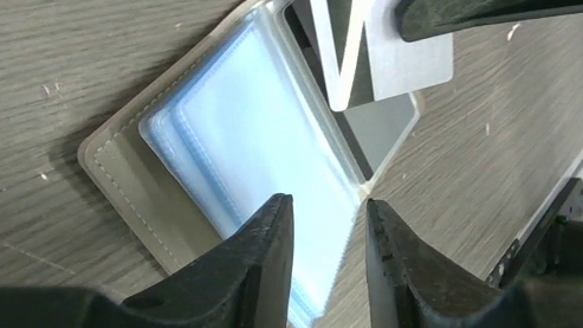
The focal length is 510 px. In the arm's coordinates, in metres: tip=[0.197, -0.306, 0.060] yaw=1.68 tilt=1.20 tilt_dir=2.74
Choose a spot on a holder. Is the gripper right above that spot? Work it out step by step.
Holder: at (226, 126)
Spot straight below the gripper: (225, 204)
Gap right in the image ≈ -0.013 m
Gap up in the image ≈ 0.026 m
Image right, in the arm's axes = (cos(yaw), sin(yaw)) = (cos(1.68), sin(1.68)) = (-0.109, 0.994)
Image up, in the arm's axes = (-sin(yaw), cos(yaw)) = (-0.994, -0.109)
Move = gap right × image right + gap up × image up = -0.013 × (-0.109, 0.994) + 0.026 × (-0.994, -0.109) = (-0.024, -0.016) m
Goal = tip + move = (0.197, -0.306) + (-0.024, -0.016) = (0.173, -0.322) m
Length of the move = √((-0.024)² + (-0.016)²) = 0.029 m
Lined up (within 0.02 m)? 0.029 ≥ 0.02, so no
